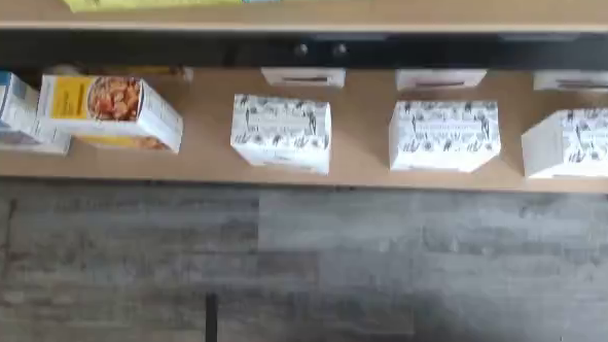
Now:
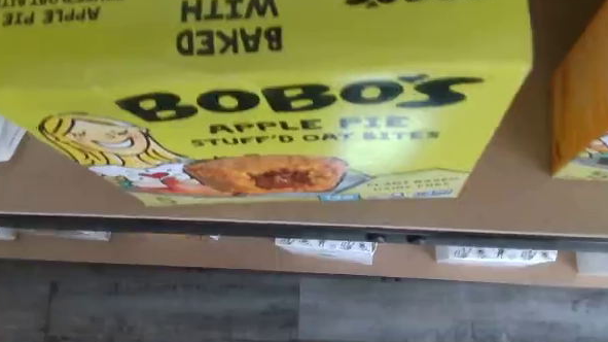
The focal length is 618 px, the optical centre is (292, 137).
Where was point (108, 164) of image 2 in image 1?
out of view
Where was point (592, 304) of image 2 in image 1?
[539, 210]
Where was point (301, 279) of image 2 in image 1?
[261, 192]
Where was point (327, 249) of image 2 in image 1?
[281, 148]
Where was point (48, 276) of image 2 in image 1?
[8, 194]
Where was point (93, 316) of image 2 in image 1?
[53, 232]
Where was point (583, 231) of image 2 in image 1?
[491, 21]
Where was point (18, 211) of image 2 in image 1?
out of view
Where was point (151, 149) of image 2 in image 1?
out of view
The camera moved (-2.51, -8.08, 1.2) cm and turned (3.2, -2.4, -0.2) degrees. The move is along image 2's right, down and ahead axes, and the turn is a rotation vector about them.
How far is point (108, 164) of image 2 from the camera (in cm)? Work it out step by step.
Same point in image 1: out of view, so can't triangulate
Depth ≈ 23.8 cm
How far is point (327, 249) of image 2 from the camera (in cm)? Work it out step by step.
Same point in image 1: (281, 148)
Lens distortion: small
Without the rotation = (281, 148) rotated by (-3.2, 2.4, 0.2) degrees = (307, 183)
Parallax in y = 183 - 249 = -66 px
Pixels from centre = 183 - 137 = 46 px
Depth = (focal length × move down - pixels from centre × move ahead) / parallax = (618 × (-8.08) - 46 × 1.2) / (-66) = (-4993.44 - 55.2) / (-66) = -5048.64 / (-66) = 76.5 cm
